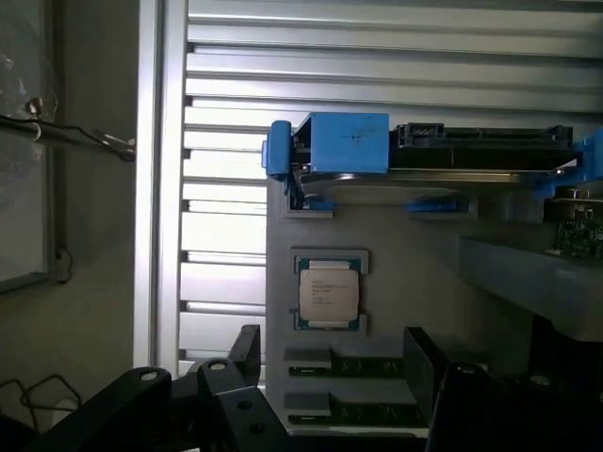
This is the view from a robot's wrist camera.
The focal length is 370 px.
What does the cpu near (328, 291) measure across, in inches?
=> 1.7 in
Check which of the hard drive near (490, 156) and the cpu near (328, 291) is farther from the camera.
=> The cpu
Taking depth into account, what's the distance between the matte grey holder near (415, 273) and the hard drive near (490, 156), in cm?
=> 16.4 cm
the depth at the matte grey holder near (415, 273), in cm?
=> 27.8 cm
